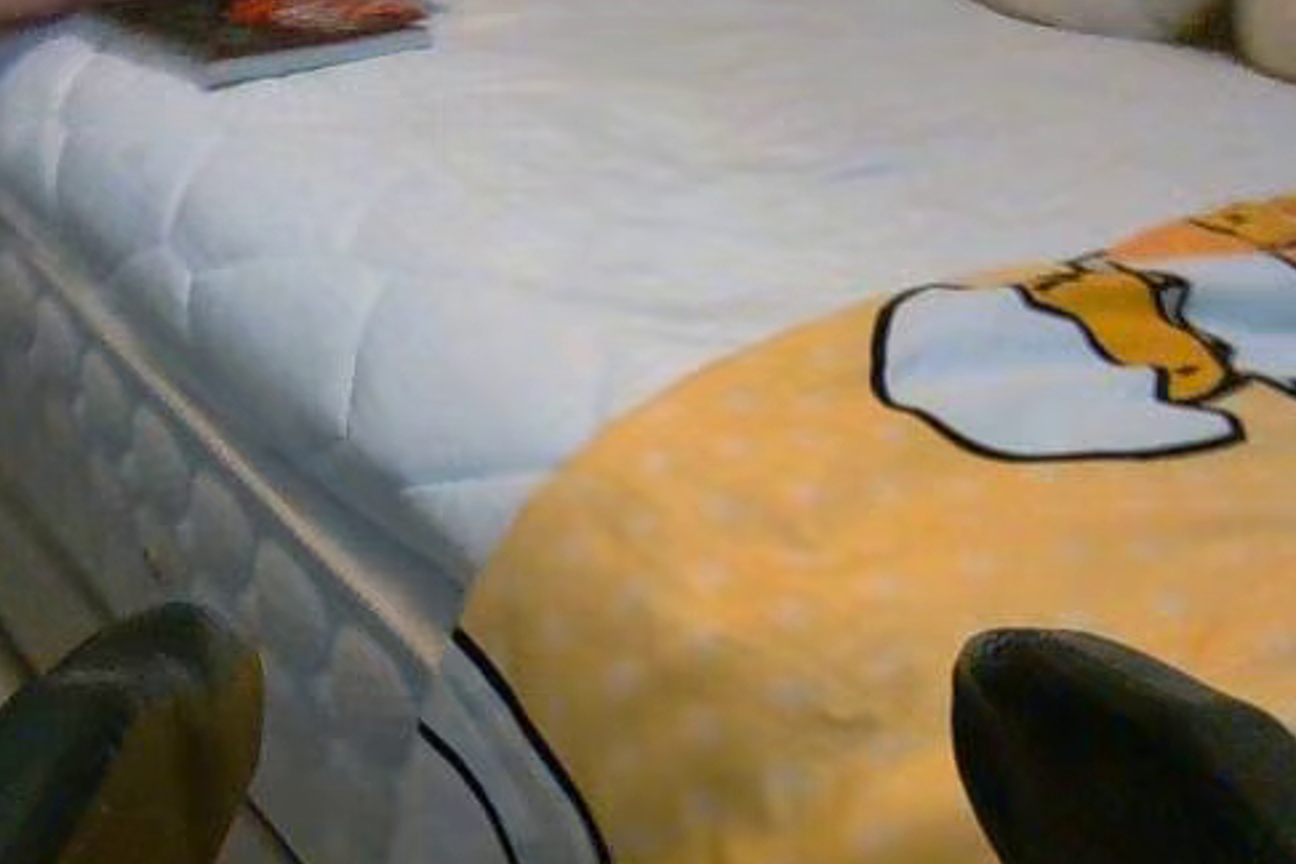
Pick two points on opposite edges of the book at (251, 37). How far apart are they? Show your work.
True size ≈ 19.7 cm
Opposite edges: (142, 46), (424, 23)
Apparent size = √((424 - 142)² + (46 - 23)²) = 283 px
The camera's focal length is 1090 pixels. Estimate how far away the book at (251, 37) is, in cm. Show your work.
Distance from the camera = focal length × true size / apparent size = 1090 × 19.7 / 283 = 75.9 cm
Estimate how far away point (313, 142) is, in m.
0.59
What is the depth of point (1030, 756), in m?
0.09
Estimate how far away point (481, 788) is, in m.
0.37
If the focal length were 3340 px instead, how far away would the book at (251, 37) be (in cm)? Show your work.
Distance from the camera = focal length × true size / apparent size = 3340 × 19.7 / 283 = 232.5 cm
